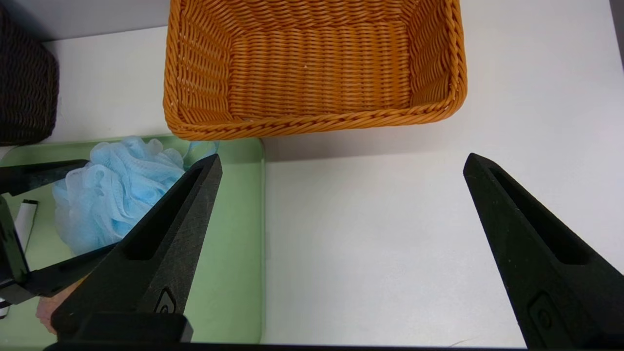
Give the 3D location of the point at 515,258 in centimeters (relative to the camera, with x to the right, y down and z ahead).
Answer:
(5.3, 2.1, 8.2)

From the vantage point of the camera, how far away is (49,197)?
0.43m

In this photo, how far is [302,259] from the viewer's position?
0.36 m

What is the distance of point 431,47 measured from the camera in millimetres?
322

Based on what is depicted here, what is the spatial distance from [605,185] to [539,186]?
63 millimetres

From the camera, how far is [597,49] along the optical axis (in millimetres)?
359

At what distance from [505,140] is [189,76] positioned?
0.36m

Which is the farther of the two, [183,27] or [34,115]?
[34,115]

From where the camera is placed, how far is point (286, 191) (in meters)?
0.38

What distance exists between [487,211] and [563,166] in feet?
1.07

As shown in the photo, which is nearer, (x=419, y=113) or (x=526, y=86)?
(x=419, y=113)

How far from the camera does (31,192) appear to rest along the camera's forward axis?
430mm

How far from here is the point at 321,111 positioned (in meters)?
0.38

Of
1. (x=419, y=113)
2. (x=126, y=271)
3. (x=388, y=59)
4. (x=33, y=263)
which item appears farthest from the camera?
(x=33, y=263)

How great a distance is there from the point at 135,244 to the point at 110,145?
293 mm

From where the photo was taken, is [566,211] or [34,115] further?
[34,115]

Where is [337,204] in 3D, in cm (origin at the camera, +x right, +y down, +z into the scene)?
(2.6, 3.2, 36.9)

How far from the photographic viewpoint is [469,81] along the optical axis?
374 millimetres

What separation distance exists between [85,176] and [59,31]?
30.8 centimetres

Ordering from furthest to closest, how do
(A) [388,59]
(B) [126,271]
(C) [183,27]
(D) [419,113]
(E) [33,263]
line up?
1. (E) [33,263]
2. (A) [388,59]
3. (C) [183,27]
4. (D) [419,113]
5. (B) [126,271]

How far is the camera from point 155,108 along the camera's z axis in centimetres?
42.9

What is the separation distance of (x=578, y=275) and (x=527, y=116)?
357 millimetres

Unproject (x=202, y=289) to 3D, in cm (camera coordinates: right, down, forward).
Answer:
(-13.3, 13.2, 37.3)
